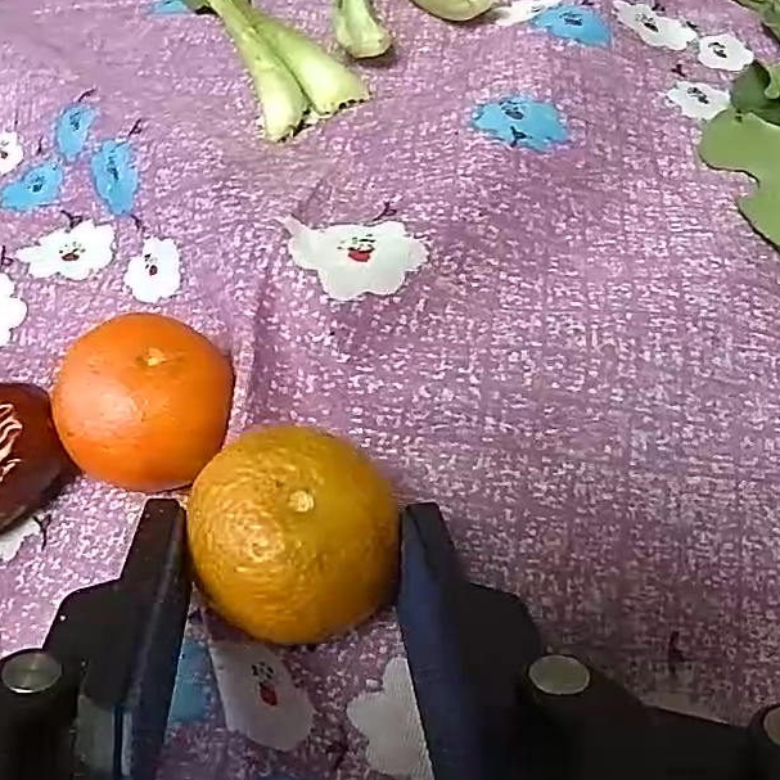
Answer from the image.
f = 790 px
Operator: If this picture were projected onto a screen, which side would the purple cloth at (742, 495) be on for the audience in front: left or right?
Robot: right
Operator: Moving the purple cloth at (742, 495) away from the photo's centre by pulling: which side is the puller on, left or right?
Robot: right
